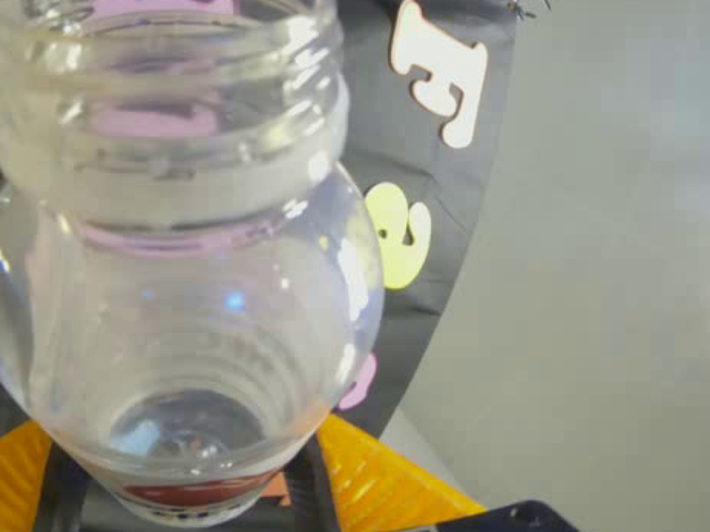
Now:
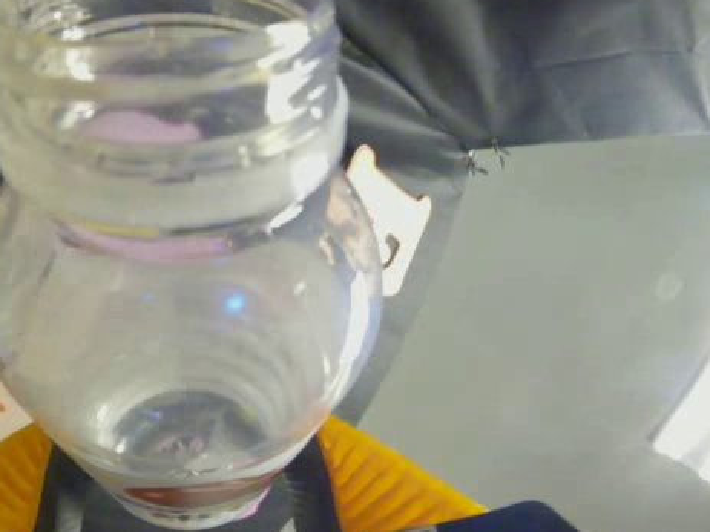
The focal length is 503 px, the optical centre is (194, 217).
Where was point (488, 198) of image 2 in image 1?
[540, 43]
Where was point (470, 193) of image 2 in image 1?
[521, 38]
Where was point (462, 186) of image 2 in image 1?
[513, 31]
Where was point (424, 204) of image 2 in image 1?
[479, 51]
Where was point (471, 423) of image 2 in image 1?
[563, 281]
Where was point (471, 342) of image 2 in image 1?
[550, 196]
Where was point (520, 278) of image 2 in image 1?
[587, 127]
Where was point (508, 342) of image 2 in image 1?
[586, 194]
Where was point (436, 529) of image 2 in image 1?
on the gripper
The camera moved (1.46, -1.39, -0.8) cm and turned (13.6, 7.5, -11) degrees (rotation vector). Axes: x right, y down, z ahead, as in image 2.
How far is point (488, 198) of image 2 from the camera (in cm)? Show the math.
Match in image 1: (540, 43)
Lens distortion: too large to triangulate
Depth ≈ 128.6 cm
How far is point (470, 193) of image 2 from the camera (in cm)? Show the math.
Match in image 1: (521, 38)
Lens distortion: too large to triangulate
Depth ≈ 132.0 cm
